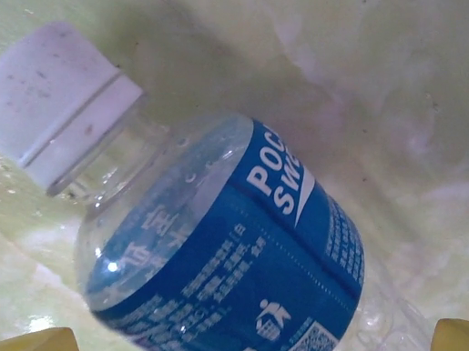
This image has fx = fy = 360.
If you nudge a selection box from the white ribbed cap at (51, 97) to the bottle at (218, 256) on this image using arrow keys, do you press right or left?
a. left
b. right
b
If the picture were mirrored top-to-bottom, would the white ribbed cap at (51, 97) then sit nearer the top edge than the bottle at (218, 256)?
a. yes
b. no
b
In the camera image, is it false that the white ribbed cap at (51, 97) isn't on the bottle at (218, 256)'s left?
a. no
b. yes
b
